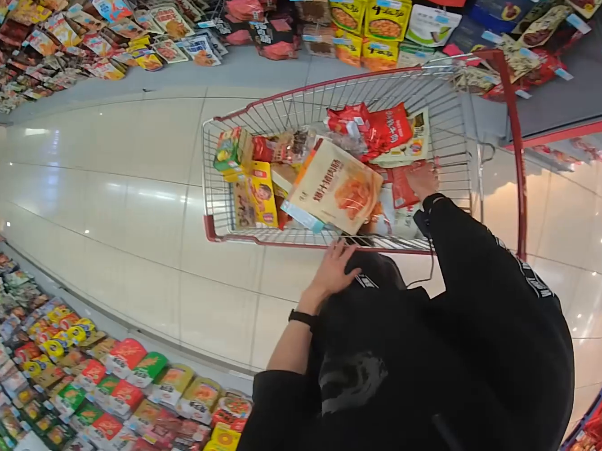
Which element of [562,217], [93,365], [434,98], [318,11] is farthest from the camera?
[93,365]

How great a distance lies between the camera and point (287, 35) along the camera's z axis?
1040mm

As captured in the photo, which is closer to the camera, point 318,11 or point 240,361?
point 318,11

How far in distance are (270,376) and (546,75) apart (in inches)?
58.14

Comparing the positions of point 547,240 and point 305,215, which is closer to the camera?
point 305,215

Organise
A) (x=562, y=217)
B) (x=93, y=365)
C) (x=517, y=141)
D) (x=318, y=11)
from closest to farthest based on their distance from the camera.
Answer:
(x=517, y=141) → (x=318, y=11) → (x=562, y=217) → (x=93, y=365)

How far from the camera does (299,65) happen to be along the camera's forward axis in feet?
4.463

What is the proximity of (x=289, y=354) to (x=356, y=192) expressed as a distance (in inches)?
21.77

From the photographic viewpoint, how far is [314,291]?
58.0 centimetres

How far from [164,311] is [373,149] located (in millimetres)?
1960

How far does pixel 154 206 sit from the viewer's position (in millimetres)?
1869

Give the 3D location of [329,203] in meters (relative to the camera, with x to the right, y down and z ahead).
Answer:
(0.089, -0.067, 0.852)

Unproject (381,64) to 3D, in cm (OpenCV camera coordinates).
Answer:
(39.5, -80.8, 116.2)

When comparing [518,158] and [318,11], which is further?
[318,11]

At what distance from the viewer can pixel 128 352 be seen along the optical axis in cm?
168.1

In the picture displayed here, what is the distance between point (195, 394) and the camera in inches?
61.51

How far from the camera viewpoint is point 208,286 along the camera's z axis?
180.8 centimetres

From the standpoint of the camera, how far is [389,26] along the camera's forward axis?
849 millimetres

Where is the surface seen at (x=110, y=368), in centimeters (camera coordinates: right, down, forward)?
(-149.0, 109.0, 152.6)

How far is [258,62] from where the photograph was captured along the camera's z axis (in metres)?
1.413

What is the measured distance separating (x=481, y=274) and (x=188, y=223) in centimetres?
178.0

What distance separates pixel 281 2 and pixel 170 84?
1.151 metres

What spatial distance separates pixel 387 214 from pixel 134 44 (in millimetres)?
1857
